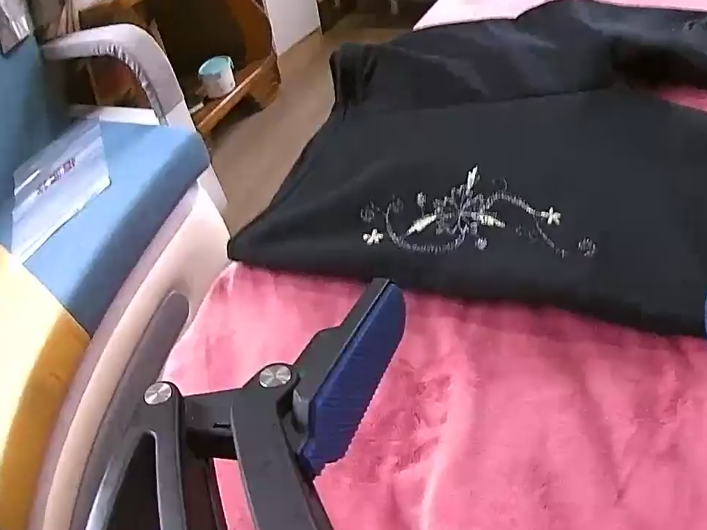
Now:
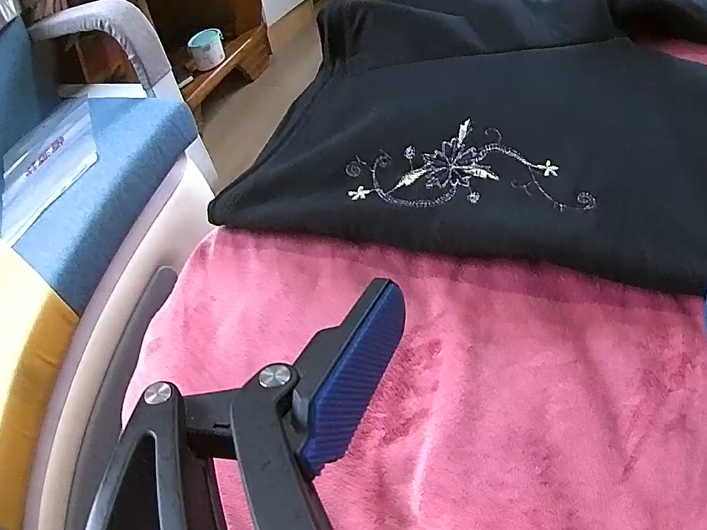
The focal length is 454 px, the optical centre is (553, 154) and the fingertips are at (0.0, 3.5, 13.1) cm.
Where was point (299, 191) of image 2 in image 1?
[315, 232]
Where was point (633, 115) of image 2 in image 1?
[632, 162]
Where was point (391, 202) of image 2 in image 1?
[403, 246]
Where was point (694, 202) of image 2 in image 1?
[687, 248]
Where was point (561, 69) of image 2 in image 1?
[564, 117]
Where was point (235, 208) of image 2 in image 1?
[254, 246]
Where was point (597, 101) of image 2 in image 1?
[598, 149]
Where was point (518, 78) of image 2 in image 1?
[523, 126]
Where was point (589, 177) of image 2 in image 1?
[590, 225]
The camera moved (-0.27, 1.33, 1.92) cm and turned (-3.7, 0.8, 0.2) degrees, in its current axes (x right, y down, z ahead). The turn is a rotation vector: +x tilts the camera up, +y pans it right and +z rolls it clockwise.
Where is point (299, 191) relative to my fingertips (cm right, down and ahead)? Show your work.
Match in image 1: (315, 232)
Lens distortion: too large to triangulate
Depth ≈ 26.8 cm
Right of the camera ≈ -16.9 cm
Down from the camera ≈ 2.5 cm
From the fingertips = (right, down, depth) − fingertips = (-16.9, 2.5, 26.8) − (0.0, 3.5, 13.1) = (-16.9, -1.0, 13.7) cm
Is that point where the fingertips would close? no
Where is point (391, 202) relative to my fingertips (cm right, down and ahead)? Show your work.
Match in image 1: (403, 246)
Lens distortion: too large to triangulate
Depth ≈ 26.4 cm
Right of the camera ≈ -9.9 cm
Down from the camera ≈ 2.9 cm
From the fingertips = (right, down, depth) − fingertips = (-9.9, 2.9, 26.4) − (0.0, 3.5, 13.1) = (-9.9, -0.6, 13.3) cm
Is that point where the fingertips would close? no
